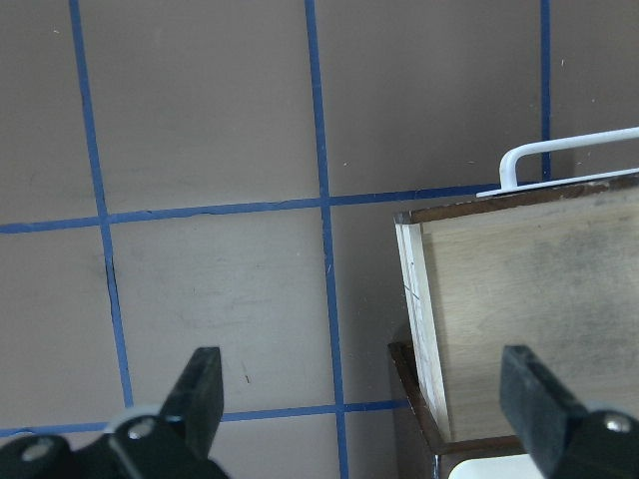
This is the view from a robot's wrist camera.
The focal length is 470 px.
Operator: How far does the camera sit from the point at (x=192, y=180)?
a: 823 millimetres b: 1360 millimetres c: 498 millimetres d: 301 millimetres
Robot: c
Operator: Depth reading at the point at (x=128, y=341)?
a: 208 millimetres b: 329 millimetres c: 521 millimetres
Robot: c
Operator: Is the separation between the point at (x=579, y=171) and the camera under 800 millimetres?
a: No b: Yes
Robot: b
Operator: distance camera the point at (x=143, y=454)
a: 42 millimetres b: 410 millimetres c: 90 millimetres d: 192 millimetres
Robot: c
